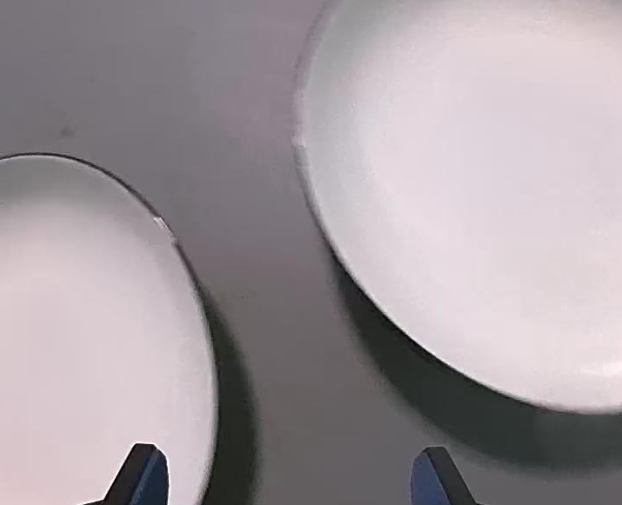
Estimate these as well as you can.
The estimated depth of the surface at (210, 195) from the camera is 193 mm.
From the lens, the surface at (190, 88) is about 204 mm away.
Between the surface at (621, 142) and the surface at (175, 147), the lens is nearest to the surface at (621, 142).
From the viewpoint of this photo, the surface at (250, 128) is 197 mm away.
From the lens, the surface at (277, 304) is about 181 mm away.
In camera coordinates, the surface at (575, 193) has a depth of 166 mm.
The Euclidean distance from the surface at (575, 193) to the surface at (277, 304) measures 110 mm.
